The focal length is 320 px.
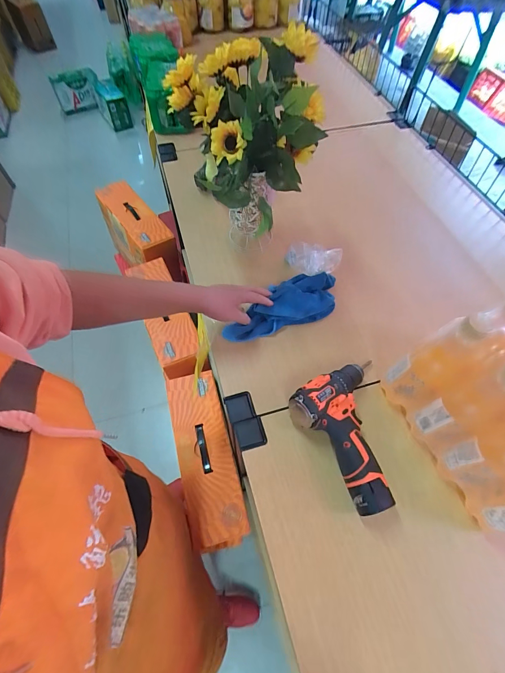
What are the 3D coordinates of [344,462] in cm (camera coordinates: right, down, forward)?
(13.5, 18.6, 46.9)

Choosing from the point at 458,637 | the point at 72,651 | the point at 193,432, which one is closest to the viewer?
the point at 72,651

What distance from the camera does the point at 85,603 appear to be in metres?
0.22

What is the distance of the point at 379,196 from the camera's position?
2.816 ft

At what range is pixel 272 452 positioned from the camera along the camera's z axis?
0.51 metres

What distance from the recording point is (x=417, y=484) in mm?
489

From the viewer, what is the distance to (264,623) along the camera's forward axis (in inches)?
42.41

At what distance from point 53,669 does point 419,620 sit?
43.3cm

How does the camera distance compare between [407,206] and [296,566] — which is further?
[407,206]

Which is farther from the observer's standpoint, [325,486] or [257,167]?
[257,167]

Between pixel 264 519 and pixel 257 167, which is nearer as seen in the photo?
pixel 264 519

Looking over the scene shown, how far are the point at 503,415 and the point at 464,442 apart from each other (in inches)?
2.76

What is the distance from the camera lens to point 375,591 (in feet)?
1.40

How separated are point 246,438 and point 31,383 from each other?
33.7cm

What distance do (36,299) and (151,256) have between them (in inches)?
30.18

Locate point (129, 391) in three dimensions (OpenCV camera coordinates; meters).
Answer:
(-0.534, 0.239, 1.385)

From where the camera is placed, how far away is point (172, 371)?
881 mm

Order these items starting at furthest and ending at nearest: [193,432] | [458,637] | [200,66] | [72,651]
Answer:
[193,432], [200,66], [458,637], [72,651]

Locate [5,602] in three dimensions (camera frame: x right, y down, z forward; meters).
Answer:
(-0.147, 0.159, 0.190)

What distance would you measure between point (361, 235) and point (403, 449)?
0.56 metres

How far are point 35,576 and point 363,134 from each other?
1.23 m

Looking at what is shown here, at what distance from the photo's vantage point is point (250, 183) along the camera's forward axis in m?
0.59

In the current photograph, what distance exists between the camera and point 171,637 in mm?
384
